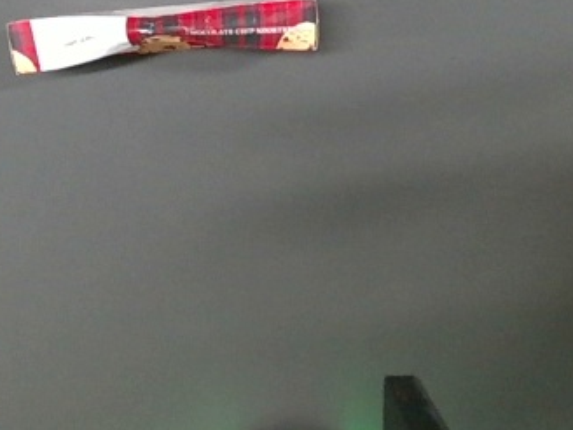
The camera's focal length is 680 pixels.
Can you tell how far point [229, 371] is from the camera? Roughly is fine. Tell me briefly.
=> From the lens, point [229, 371] is about 724mm away.
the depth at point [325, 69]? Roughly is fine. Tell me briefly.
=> In camera coordinates, point [325, 69] has a depth of 605mm.
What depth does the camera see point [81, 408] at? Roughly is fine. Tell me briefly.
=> Measured from the camera, point [81, 408] is 724mm away.
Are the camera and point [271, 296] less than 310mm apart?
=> no
